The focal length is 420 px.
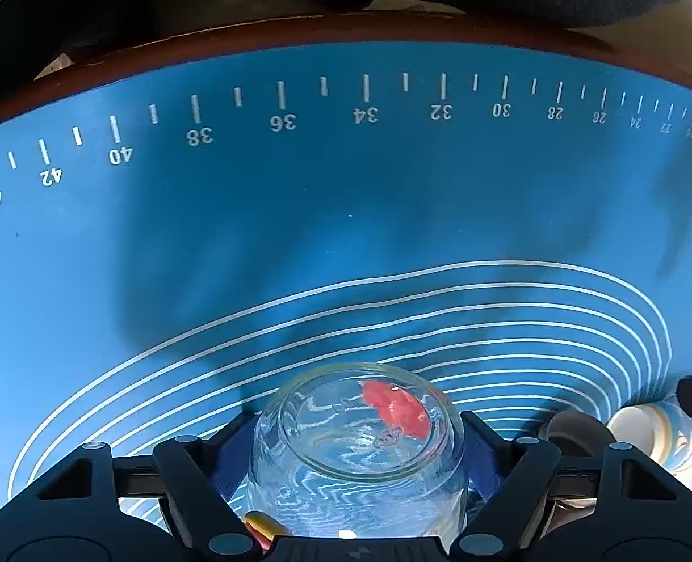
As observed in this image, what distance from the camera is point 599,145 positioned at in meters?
0.11

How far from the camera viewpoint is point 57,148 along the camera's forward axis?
0.08 metres

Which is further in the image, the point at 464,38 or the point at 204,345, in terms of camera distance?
the point at 204,345

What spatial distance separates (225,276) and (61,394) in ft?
0.26

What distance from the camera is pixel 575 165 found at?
114mm

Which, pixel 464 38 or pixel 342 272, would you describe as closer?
pixel 464 38

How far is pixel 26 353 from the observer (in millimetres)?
106

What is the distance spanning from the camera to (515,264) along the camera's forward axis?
13.4 cm

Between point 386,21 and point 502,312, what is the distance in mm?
107

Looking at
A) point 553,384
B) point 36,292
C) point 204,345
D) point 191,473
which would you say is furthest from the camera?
point 553,384

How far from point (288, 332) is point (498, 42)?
3.98 inches

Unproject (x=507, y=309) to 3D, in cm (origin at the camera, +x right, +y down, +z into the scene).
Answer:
(6.0, 1.0, 14.8)

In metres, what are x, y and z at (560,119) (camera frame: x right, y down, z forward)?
(0.060, -0.047, 0.103)

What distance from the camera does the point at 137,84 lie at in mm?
74

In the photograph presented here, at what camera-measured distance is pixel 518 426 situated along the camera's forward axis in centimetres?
21.3

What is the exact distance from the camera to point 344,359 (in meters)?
0.14

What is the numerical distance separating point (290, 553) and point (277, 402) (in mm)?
72

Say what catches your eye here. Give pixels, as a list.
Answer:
- glass cup [361,436]
